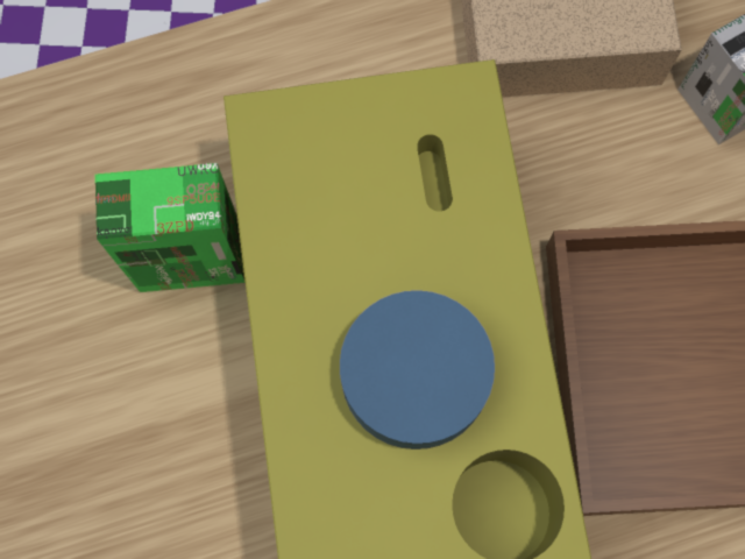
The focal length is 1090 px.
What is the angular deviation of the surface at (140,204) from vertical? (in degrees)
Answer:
90
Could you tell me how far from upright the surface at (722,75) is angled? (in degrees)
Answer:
0
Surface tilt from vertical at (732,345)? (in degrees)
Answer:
90
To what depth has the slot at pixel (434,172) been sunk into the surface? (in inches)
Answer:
0.6
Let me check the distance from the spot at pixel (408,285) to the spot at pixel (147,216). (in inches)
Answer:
3.7
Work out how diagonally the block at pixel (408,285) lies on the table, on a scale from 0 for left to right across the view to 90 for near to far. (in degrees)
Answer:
82
